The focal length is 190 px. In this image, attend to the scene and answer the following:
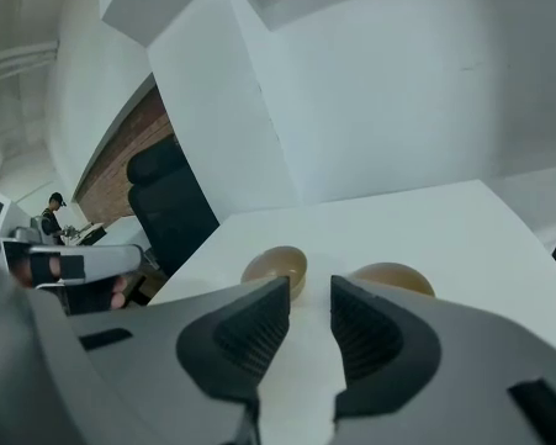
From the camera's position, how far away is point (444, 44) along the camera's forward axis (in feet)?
0.793

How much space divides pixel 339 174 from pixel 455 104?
0.461m

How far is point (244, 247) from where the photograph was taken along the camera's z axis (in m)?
0.497

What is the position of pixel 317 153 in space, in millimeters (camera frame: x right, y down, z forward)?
(139, -247, 623)

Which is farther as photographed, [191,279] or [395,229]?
[191,279]

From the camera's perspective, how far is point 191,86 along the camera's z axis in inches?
18.42

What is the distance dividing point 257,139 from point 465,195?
0.556 metres

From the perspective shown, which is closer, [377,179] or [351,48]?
[351,48]

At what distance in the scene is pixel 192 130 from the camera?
563mm

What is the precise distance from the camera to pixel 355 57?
380mm

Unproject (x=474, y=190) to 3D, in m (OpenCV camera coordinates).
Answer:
(0.457, -0.055, 0.291)

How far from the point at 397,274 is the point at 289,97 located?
56.2 cm

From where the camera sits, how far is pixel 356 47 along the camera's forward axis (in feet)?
1.182

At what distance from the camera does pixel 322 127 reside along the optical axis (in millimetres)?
557

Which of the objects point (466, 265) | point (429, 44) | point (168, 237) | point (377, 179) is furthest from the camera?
point (168, 237)

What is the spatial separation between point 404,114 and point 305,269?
0.541 meters

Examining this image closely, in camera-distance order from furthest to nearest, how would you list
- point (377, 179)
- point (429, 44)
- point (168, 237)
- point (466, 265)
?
point (168, 237) → point (377, 179) → point (429, 44) → point (466, 265)

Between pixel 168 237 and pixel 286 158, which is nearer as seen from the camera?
pixel 286 158

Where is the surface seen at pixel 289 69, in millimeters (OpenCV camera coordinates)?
(21, -491, 478)

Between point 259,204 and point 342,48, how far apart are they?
564 millimetres

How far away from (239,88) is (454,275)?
611mm

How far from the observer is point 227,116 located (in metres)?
0.481

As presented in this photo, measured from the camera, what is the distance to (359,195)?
0.656 meters
